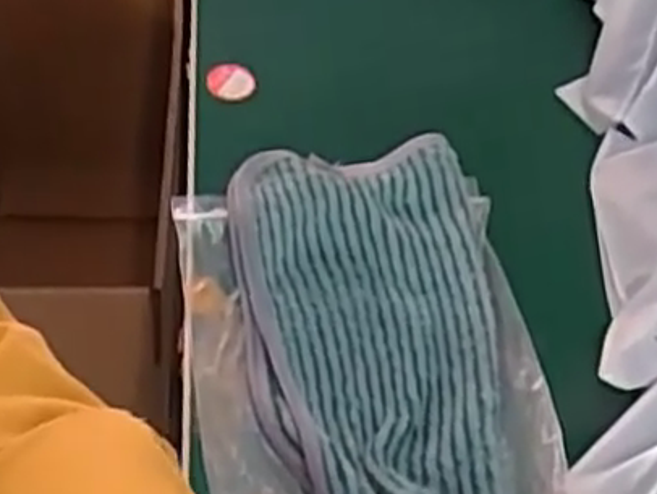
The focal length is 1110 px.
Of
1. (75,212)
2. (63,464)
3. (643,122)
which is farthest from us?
(75,212)

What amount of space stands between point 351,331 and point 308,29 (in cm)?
28.9

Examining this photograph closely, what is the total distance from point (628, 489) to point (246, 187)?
207 mm

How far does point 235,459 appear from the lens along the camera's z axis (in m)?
0.447

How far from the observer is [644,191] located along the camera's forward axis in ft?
1.700

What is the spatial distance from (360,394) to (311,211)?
8.7 centimetres

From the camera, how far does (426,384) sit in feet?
1.530

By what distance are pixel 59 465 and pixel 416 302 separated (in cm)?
22.2

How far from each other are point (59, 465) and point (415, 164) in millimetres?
266

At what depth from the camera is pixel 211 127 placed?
2.463ft

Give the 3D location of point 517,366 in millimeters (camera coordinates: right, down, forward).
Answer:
(80, 51, 476)

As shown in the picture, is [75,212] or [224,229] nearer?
[224,229]

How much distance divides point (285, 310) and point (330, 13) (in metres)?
0.283

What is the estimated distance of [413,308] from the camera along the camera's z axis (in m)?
0.489

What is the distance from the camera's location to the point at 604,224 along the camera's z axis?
1.728ft

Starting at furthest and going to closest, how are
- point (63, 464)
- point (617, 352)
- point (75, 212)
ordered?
1. point (75, 212)
2. point (617, 352)
3. point (63, 464)

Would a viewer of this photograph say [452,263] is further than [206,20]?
No

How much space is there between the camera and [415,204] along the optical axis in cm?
51.9

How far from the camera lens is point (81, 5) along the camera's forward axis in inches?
50.10

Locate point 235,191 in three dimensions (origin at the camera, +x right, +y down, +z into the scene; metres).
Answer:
(-0.042, -0.025, 0.502)

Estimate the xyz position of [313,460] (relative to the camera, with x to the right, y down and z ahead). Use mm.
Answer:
(-6, 84, 434)

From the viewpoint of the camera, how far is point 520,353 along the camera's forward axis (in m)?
0.481

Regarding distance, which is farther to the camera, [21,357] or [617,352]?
[617,352]
